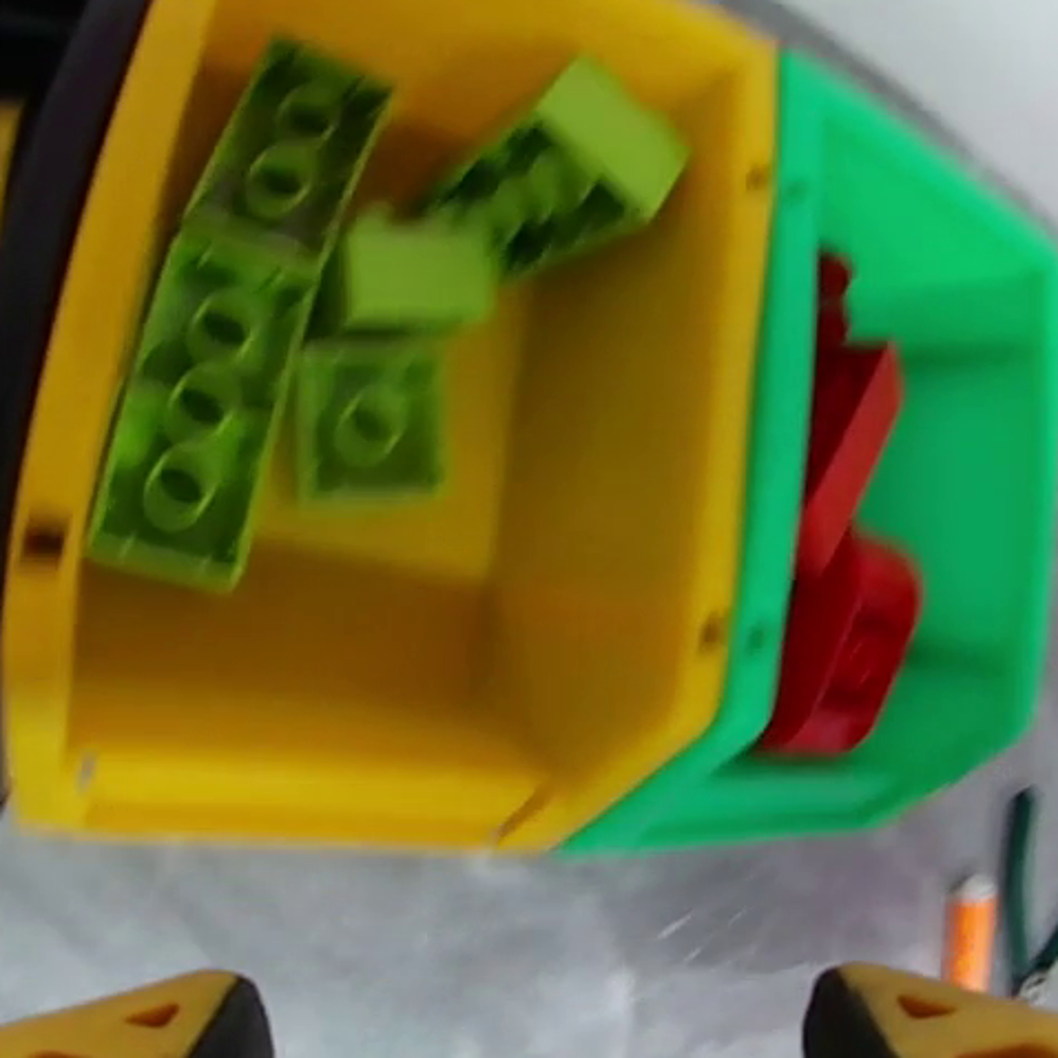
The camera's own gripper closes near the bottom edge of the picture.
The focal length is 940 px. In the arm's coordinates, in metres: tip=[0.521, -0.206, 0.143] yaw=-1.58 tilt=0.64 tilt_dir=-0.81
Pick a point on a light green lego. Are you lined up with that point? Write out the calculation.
Light green lego: at (417, 275)
Where the gripper would land if it went straight down: (329, 792)
Gap right in the image: about 0.021 m
Gap up in the image: about 0.100 m
Image right, in the arm's axes = (cos(yaw), sin(yaw)) = (cos(-1.58), sin(-1.58)) = (-0.009, -1.000)
Image up, in the arm's axes = (-sin(yaw), cos(yaw)) = (1.000, -0.009)
Move = gap right * image right + gap up * image up = 0.021 * (-0.009, -1.000) + 0.100 * (1.000, -0.009) = (0.100, -0.022) m
New position = tip + move = (0.521, -0.206) + (0.100, -0.022) = (0.621, -0.228) m
Length of the move = sqrt(0.100^2 + (-0.022)^2) = 0.102 m
Lined up (within 0.02 m)? 0.102 >= 0.02, so no
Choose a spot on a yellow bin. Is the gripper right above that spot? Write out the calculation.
Yellow bin: at (468, 669)
Where the gripper would land if it went straight down: (329, 792)
Gap right in the image: about 0.048 m
Gap up in the image: about 0.014 m
Image right, in the arm's axes = (cos(yaw), sin(yaw)) = (cos(-1.58), sin(-1.58)) = (-0.009, -1.000)
Image up, in the arm's axes = (-sin(yaw), cos(yaw)) = (1.000, -0.009)
Move = gap right * image right + gap up * image up = 0.048 * (-0.009, -1.000) + 0.014 * (1.000, -0.009) = (0.014, -0.048) m
New position = tip + move = (0.521, -0.206) + (0.014, -0.048) = (0.535, -0.254) m
Length of the move = sqrt(0.014^2 + (-0.048)^2) = 0.050 m
Lined up (within 0.02 m)? 0.050 >= 0.02, so no
